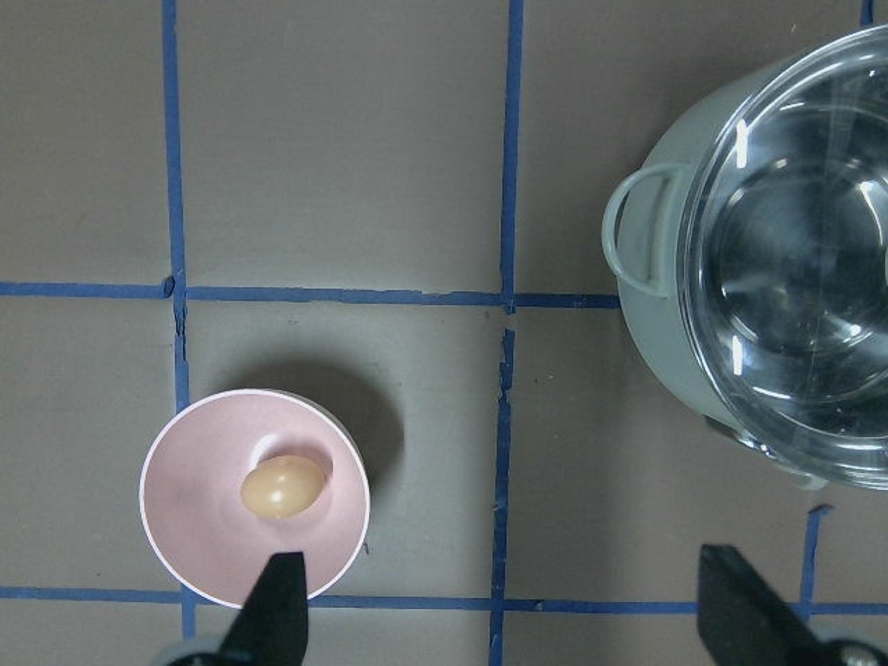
| the brown egg near (285,489) width estimate (millimetres) | 52 |
| range to the brown egg near (285,489) (millimetres) | 446 |
